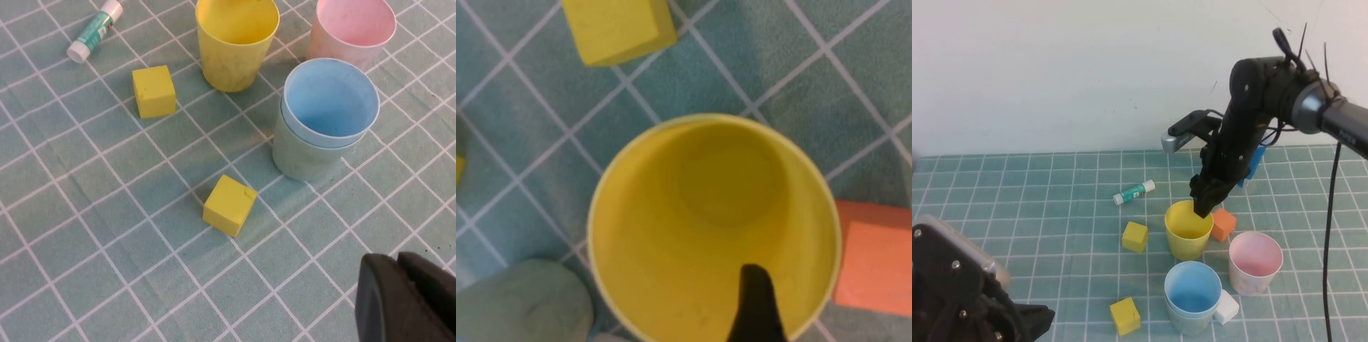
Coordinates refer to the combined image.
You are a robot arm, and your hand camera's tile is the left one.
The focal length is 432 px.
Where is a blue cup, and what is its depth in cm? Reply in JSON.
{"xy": [329, 103], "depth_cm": 39.4}
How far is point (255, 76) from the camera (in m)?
0.45
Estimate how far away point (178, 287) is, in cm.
37.0
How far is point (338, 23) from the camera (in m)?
0.45
